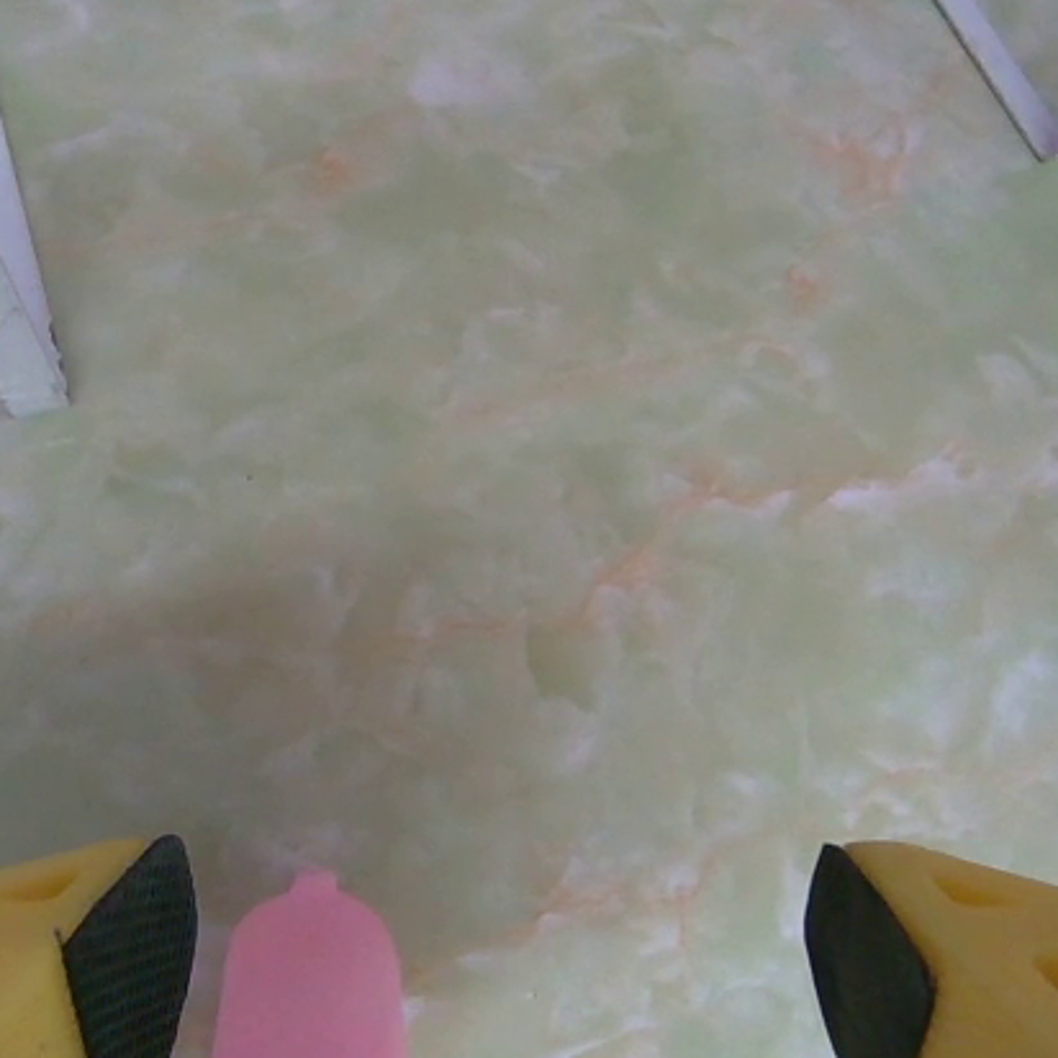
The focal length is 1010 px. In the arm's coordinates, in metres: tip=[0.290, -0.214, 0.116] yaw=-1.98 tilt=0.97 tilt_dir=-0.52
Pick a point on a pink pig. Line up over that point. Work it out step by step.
Pink pig: at (306, 1007)
Spot straight below the gripper: (414, 906)
Gap right in the image ≈ -0.018 m
Gap up in the image ≈ -0.017 m
Image right, in the arm's axes = (cos(yaw), sin(yaw)) = (cos(-1.98), sin(-1.98)) = (-0.398, -0.917)
Image up, in the arm's axes = (-sin(yaw), cos(yaw)) = (0.917, -0.398)
Move = gap right × image right + gap up × image up = -0.018 × (-0.398, -0.917) + (-0.017) × (0.917, -0.398) = (-0.008, 0.023) m
Goal = tip + move = (0.290, -0.214) + (-0.008, 0.023) = (0.282, -0.191) m
Length of the move = √((-0.008)² + 0.023²) = 0.024 m
Lined up already (within 0.02 m)? 0.024 ≥ 0.02, so no
